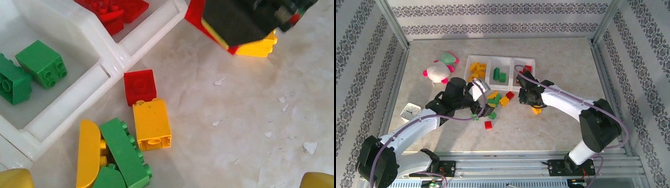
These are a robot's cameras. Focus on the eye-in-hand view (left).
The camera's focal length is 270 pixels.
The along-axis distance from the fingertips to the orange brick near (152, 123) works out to 0.14 metres.
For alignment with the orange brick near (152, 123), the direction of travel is left.
